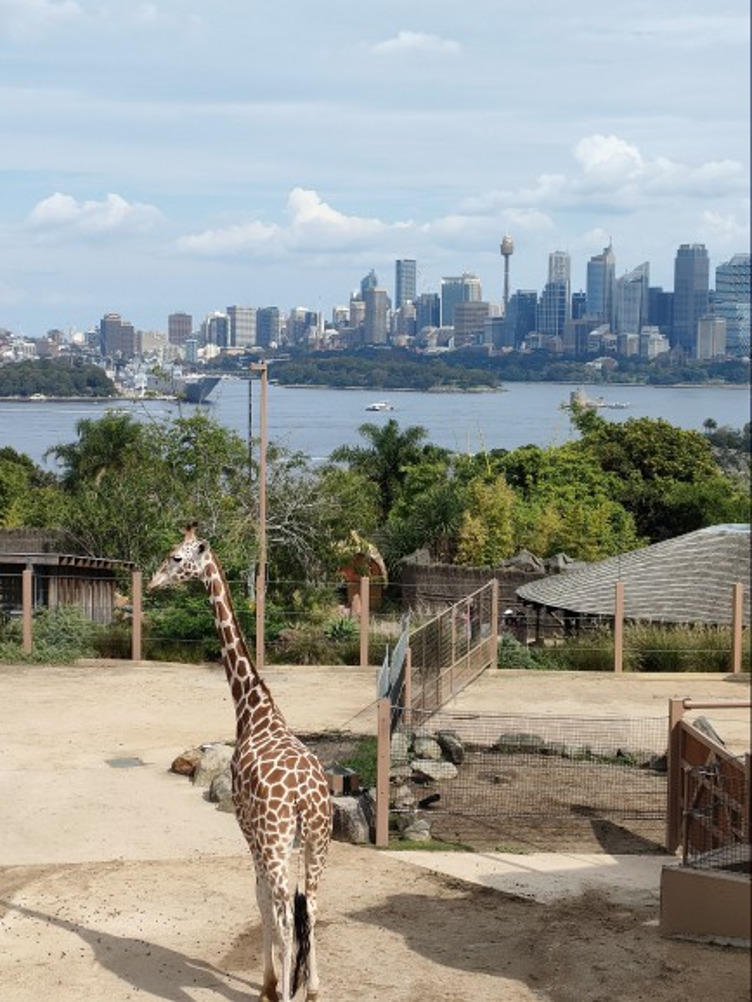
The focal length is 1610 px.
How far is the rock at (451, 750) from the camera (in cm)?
1714.1
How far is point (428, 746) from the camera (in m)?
17.19
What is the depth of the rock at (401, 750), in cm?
1690.6
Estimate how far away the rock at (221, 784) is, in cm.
1574.2
